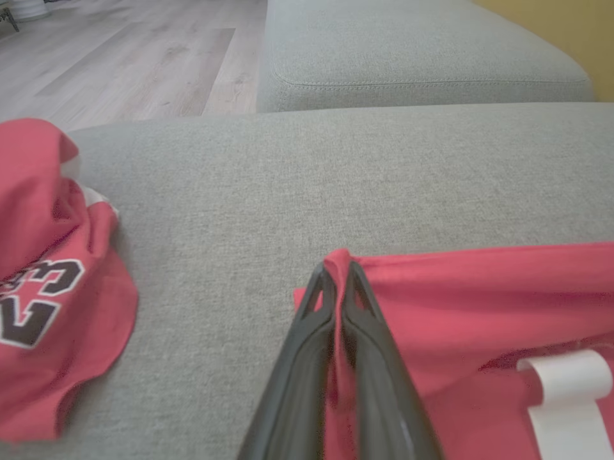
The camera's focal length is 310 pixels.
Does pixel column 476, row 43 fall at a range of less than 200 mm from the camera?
No.

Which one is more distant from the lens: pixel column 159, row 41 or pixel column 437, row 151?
Pixel column 159, row 41.

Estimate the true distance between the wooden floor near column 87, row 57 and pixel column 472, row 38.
Approximately 1893 mm.

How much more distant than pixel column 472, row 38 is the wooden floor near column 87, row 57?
Approximately 1174 mm.

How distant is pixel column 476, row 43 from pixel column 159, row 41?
Approximately 1887 mm.

